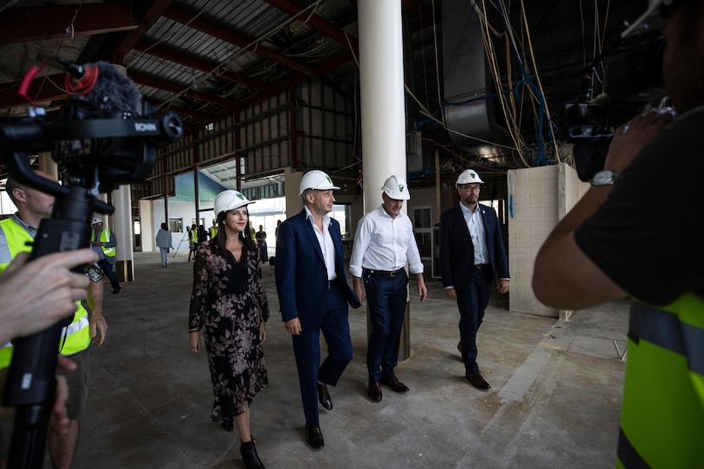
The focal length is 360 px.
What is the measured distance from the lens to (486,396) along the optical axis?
2.95 m

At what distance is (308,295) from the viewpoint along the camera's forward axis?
8.26ft

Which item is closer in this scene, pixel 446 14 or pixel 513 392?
pixel 513 392

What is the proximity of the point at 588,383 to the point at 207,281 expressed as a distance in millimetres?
3221

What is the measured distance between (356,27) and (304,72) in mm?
2990

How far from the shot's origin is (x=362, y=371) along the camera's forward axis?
353 centimetres

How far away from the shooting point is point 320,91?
1299cm

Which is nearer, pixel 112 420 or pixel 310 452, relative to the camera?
pixel 310 452

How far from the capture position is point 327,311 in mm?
2674

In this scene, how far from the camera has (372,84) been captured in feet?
12.0

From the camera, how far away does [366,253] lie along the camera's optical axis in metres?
3.28

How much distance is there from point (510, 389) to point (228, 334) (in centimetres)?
236

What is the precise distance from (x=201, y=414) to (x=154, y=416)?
0.35 meters

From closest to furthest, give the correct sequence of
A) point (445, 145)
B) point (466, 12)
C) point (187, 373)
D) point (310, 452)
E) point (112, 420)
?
point (310, 452)
point (112, 420)
point (187, 373)
point (466, 12)
point (445, 145)

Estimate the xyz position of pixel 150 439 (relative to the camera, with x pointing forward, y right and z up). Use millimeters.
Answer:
(2451, -1379, -1406)

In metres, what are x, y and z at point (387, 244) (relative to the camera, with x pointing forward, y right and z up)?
(3.18, 0.31, -0.09)

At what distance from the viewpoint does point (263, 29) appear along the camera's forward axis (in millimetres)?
8880

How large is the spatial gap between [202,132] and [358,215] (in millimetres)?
8530

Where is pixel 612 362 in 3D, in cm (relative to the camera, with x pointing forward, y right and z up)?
(354, 252, -124)

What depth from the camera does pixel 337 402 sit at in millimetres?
2918

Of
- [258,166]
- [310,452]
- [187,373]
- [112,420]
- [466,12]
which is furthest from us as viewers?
[258,166]

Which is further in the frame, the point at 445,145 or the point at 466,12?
the point at 445,145

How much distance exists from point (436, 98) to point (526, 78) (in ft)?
19.6
